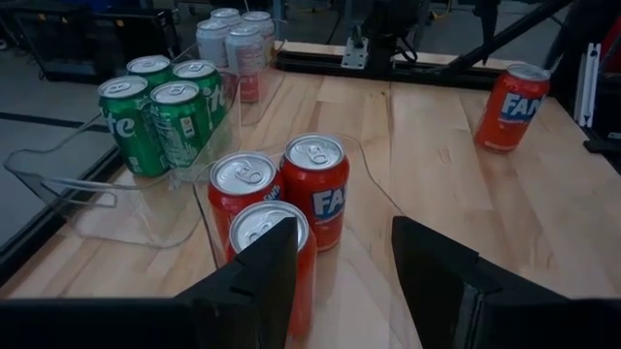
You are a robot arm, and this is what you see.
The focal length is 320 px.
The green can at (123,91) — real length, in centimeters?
12.6 centimeters
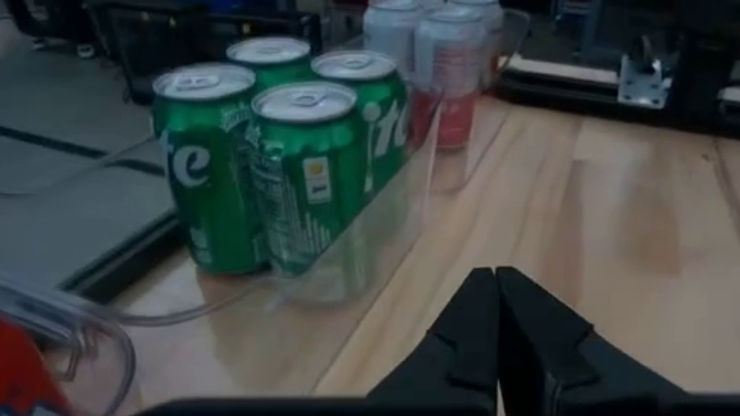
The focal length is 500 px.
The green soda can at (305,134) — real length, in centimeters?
12.5 centimeters
